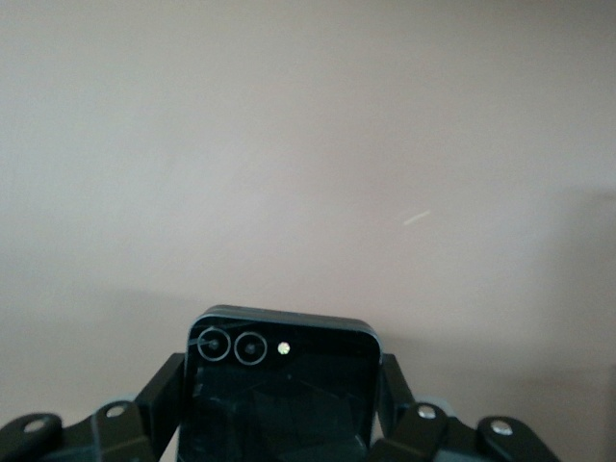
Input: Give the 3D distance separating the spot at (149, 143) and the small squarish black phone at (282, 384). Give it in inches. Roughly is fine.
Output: About 9 inches, straight-line.
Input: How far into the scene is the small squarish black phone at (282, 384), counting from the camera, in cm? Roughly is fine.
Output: About 13 centimetres.
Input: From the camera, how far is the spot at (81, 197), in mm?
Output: The depth is 284 millimetres.
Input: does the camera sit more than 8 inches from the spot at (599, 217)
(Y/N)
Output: Y
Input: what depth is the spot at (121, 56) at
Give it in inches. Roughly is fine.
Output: Close to 11 inches.
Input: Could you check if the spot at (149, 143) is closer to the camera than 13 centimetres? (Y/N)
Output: N
